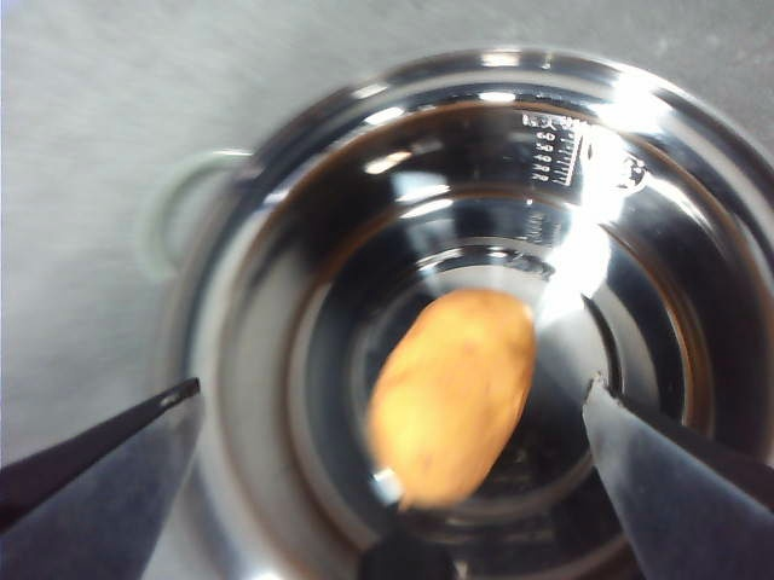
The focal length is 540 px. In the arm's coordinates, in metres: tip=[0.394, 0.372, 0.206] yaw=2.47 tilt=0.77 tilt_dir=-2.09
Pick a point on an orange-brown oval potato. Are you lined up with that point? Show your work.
Orange-brown oval potato: pixel (454, 389)
Spot straight below the gripper: (425, 435)
Gap right in the picture ≈ 0.012 m
Gap up in the picture ≈ 0.016 m
Picture right, in the arm's axes = (cos(yaw), sin(yaw)) = (cos(2.47), sin(2.47)) = (-0.783, 0.622)
Picture up, in the arm's axes = (-sin(yaw), cos(yaw)) = (-0.622, -0.783)
Move = gap right × picture right + gap up × picture up = 0.012 × (-0.783, 0.622) + 0.016 × (-0.622, -0.783) = (-0.019, -0.005) m
New position = tip + move = (0.394, 0.372) + (-0.019, -0.005) = (0.375, 0.367) m
Length of the move = √((-0.019)² + (-0.005)²) = 0.01965 m
Lined up (within 0.02 m)? 0.01965 < 0.02, so yes
